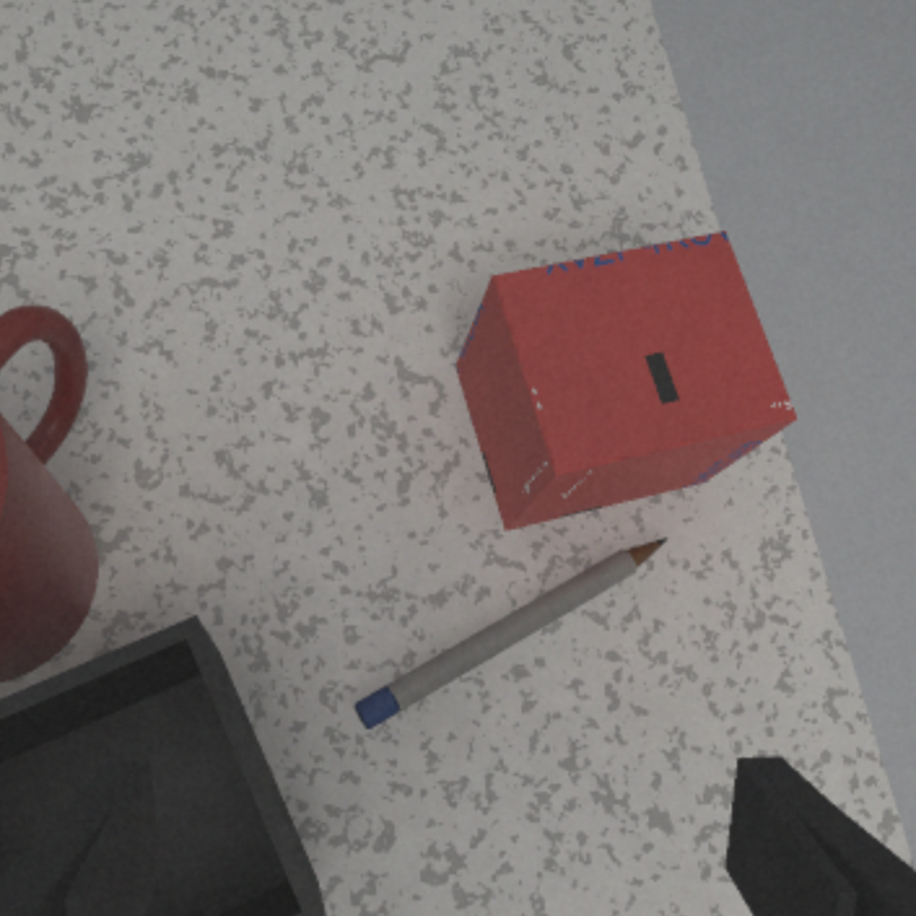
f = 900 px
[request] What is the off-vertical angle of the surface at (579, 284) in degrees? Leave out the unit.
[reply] 90
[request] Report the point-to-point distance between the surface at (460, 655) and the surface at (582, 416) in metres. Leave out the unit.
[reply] 0.09
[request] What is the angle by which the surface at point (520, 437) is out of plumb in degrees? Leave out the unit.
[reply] 0
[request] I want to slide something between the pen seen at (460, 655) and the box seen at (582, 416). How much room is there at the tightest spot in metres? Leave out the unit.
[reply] 0.02
